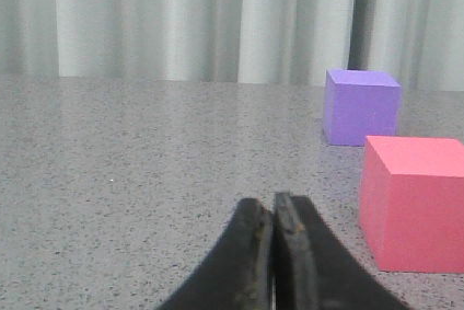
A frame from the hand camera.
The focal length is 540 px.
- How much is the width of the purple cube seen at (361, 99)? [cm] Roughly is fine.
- about 7 centimetres
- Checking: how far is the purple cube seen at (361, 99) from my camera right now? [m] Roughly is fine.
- about 0.49 metres
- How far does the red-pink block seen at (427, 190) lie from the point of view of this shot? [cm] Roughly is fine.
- about 29 centimetres
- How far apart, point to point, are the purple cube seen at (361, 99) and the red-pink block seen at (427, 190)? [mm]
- about 206 millimetres
